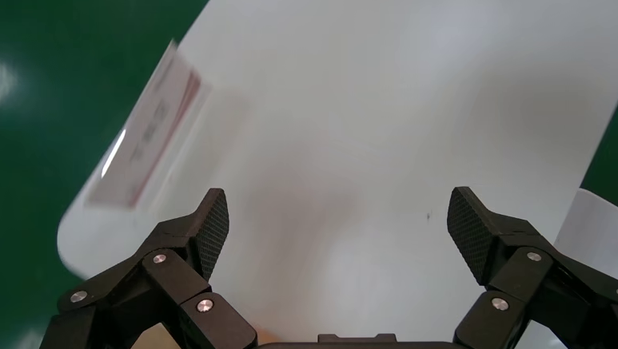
Operator: How far into the scene is the point at (322, 291), counting from the camera? Use a full sentence.
Robot: Relative to the camera, the point at (322, 291) sits at a depth of 0.440 m.
Operator: Given the point at (15, 303) and the point at (562, 59), return the one closer to the camera. Use a full sentence.
Robot: The point at (15, 303) and the point at (562, 59) differ in depth, and the closer of them is the point at (15, 303).
Operator: What's the camera's distance to the point at (158, 26)? Use a full sentence.
Robot: Measured from the camera, the point at (158, 26) is 0.447 m away.
Operator: The point at (430, 203) — depth? Use a full sentence.
Robot: Measured from the camera, the point at (430, 203) is 0.461 m away.
Operator: How far is the point at (77, 214) from where the picture was taken? Use a full sentence.
Robot: Along the camera's viewing axis, the point at (77, 214) is 0.427 m out.
Operator: Quick sanity check: the point at (8, 202) more than 0.99 m out from the camera? (yes/no)
Robot: No.
